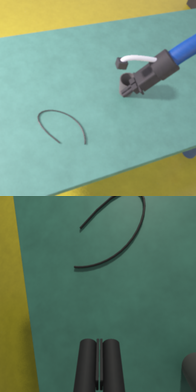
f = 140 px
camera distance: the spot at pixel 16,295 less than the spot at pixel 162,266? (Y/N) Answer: N.
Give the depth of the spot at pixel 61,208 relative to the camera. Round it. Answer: 33cm.
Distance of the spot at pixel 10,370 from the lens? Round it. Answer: 103cm.
